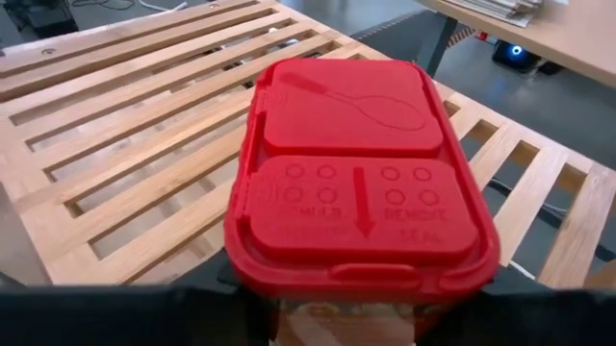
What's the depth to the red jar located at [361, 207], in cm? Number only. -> 5.7
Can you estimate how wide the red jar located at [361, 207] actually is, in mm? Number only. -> 49
